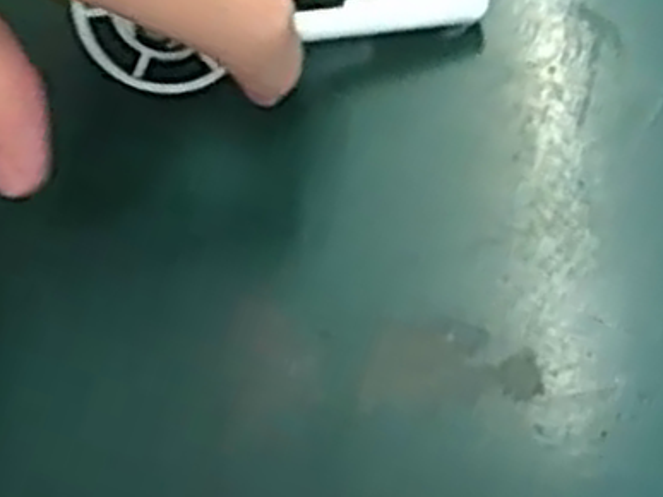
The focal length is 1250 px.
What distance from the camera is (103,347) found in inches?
11.39

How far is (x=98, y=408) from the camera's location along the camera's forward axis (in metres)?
0.29

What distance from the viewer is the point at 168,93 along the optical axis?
29.4 centimetres

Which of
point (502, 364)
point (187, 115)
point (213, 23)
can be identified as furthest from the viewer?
point (187, 115)

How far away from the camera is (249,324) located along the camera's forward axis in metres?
0.29

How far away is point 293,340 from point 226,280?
0.02 metres

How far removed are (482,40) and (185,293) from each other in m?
0.10

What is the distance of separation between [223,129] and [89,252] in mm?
42

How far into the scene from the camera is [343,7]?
0.29 m

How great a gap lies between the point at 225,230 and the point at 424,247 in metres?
0.05

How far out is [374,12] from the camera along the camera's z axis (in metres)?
0.29

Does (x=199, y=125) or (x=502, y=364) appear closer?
(x=502, y=364)

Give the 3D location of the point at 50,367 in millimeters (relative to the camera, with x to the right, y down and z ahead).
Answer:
(-63, 27, 287)

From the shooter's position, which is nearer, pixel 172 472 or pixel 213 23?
pixel 213 23

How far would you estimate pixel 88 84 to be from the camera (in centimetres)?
29.2

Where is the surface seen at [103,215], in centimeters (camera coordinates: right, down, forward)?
(-5.2, -0.8, 29.3)

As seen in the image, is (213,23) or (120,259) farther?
(120,259)

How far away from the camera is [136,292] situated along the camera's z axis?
0.29 metres

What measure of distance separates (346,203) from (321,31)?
4.0cm

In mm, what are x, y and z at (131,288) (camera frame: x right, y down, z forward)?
(-46, 9, 292)

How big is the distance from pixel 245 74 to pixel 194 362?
73mm

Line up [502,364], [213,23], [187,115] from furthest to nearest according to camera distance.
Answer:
1. [187,115]
2. [502,364]
3. [213,23]

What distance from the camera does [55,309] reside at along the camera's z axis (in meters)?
0.29
